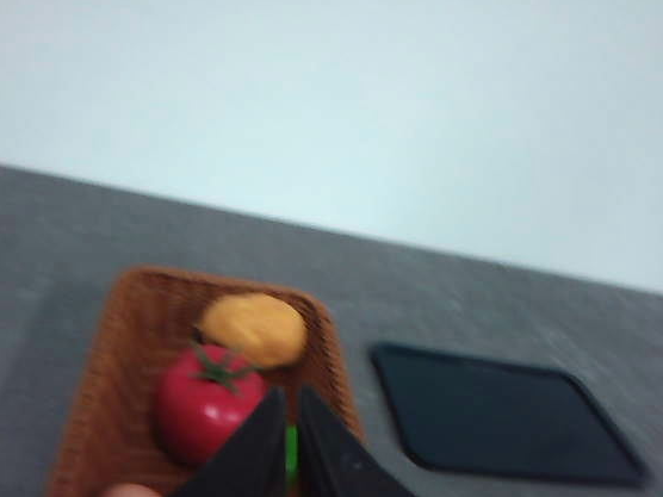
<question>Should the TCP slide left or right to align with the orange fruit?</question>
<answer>left</answer>
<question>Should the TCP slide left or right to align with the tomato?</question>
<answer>left</answer>
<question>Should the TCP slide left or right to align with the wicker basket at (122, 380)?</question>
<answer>left</answer>
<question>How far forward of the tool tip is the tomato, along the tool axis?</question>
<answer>203 millimetres</answer>
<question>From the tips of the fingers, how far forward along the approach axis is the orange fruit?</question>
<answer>306 millimetres</answer>
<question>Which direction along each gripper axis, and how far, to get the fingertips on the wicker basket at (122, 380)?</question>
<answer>left 129 millimetres, then down 150 millimetres, then forward 251 millimetres</answer>
